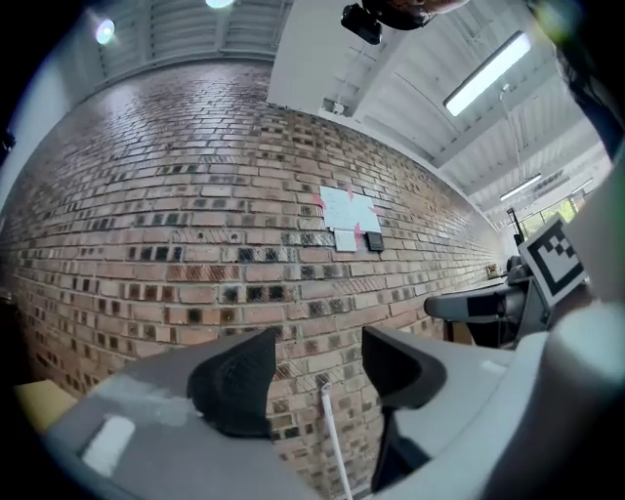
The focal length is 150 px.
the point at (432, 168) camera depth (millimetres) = 1483
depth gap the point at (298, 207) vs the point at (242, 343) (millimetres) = 487
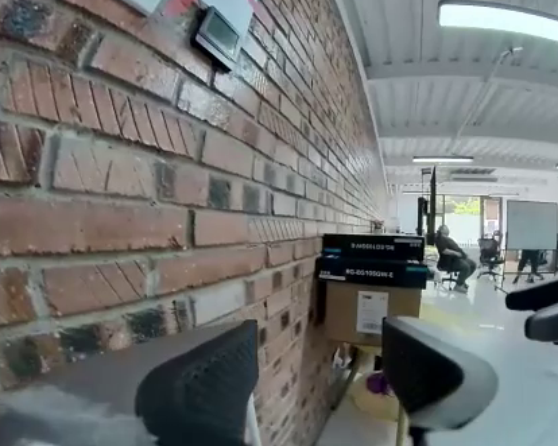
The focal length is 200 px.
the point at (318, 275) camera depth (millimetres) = 670
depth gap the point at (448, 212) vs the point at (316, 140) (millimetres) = 3252
